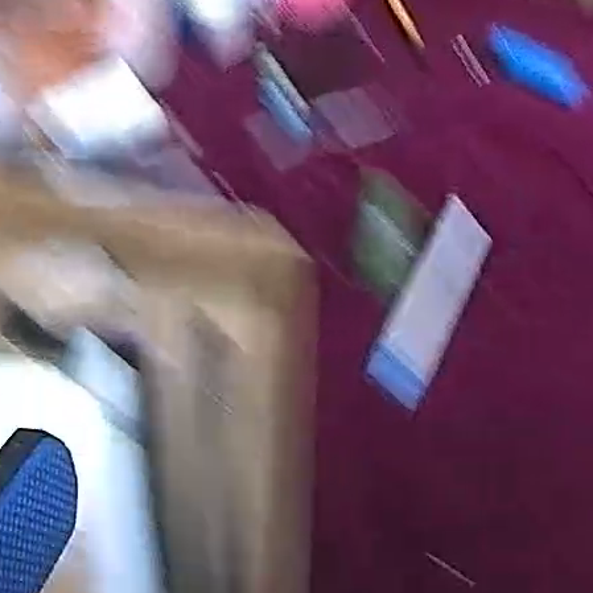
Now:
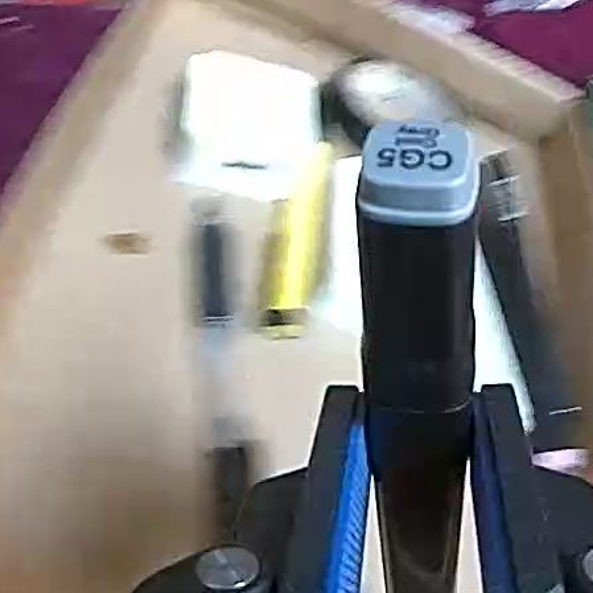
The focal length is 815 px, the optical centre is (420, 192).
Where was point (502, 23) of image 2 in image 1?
[270, 160]
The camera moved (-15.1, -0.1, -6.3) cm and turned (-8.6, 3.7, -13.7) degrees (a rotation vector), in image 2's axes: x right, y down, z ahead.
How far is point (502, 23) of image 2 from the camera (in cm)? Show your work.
Match in image 1: (270, 160)
Lens distortion: small
Corrected for the turn = (270, 160) rotated by (8.6, -3.7, 13.7) degrees = (239, -7)
Shift in x = 239 − 502 = -263 px
Pixels from centre = 239 − 420 = -181 px
Depth = (focal length × move right − pixels from centre × move ahead) ÷ shift = (815 × (-15.1) − (-181) × (-6.3)) ÷ (-263) = (-12306.5 − 1140.3) ÷ (-263) = -13446.8 ÷ (-263) = 51.1 cm
